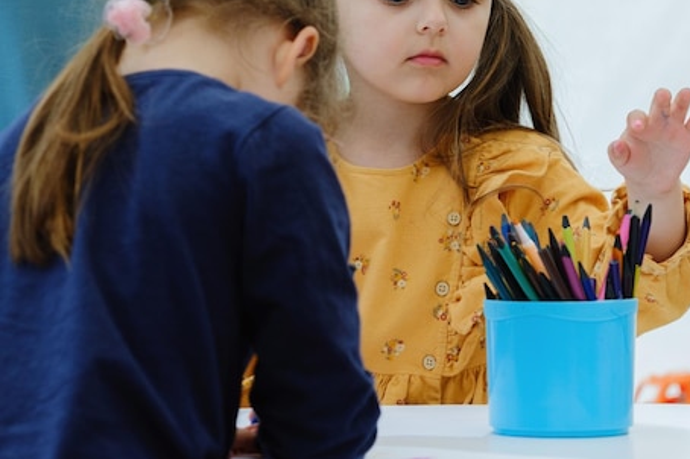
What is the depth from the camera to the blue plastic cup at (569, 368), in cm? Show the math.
Edges: (487, 368), (633, 368)
Real span across the line of sight ≈ 8.4 cm
Apparent span = 633 - 487 = 146 px
Focal length ≈ 4060 px
Depth = focal length · real span / apparent span = 4060 · 8.4 / 146 = 233.6 cm
